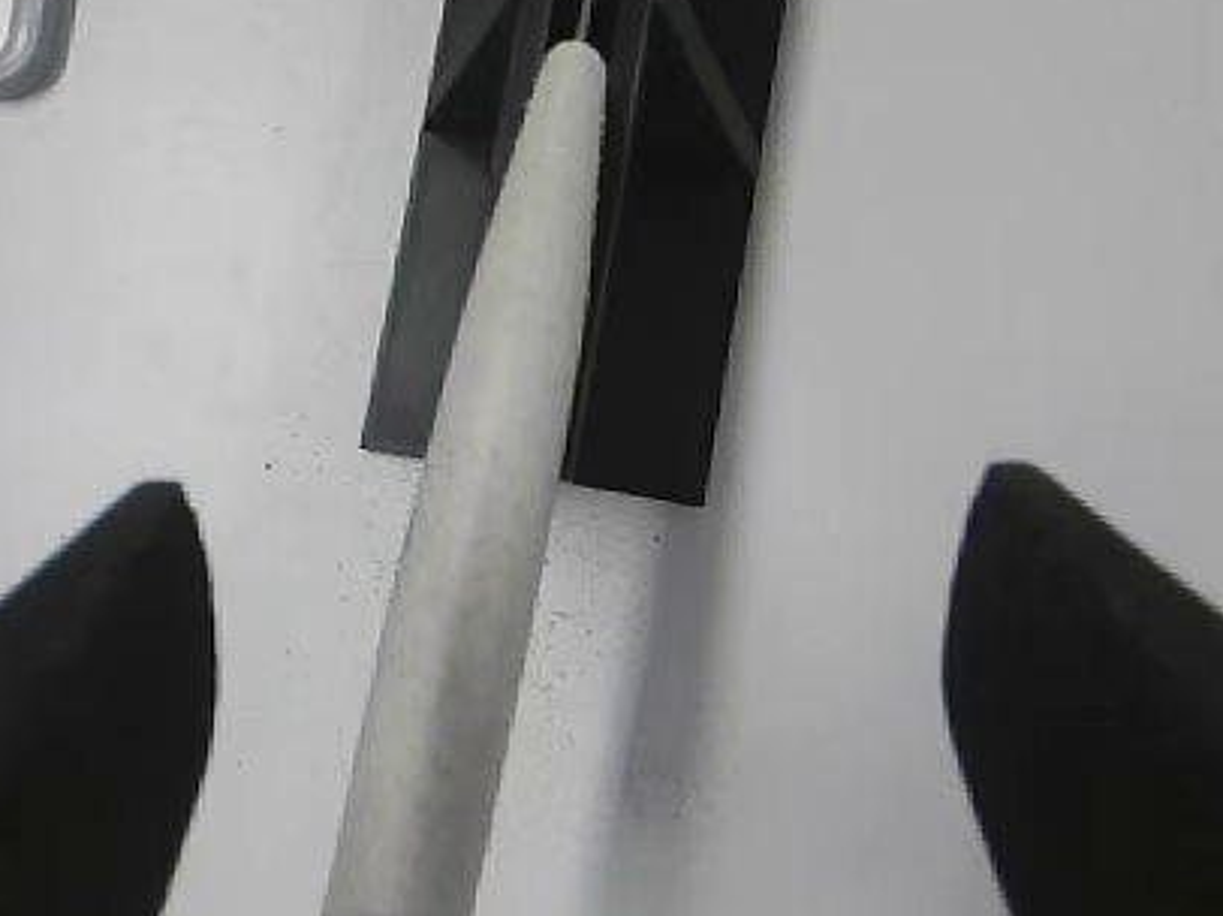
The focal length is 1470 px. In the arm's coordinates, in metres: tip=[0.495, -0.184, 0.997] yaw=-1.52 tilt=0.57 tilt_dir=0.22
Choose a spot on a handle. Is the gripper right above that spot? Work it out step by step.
Handle: pixel (483, 522)
Going straight down, the gripper lands at: (675, 521)
Gap right in the image ≈ -0.019 m
Gap up in the image ≈ 0.004 m
Image right, in the arm's axes = (cos(yaw), sin(yaw)) = (cos(-1.52), sin(-1.52)) = (0.051, -0.999)
Image up, in the arm's axes = (-sin(yaw), cos(yaw)) = (0.999, 0.051)
Move = gap right × image right + gap up × image up = -0.019 × (0.051, -0.999) + 0.004 × (0.999, 0.051) = (0.003, 0.019) m
New position = tip + move = (0.495, -0.184) + (0.003, 0.019) = (0.498, -0.165) m
Distance to move = √(0.003² + 0.019²) = 0.019 m
Lined up (within 0.02 m)? 0.019 < 0.02, so yes
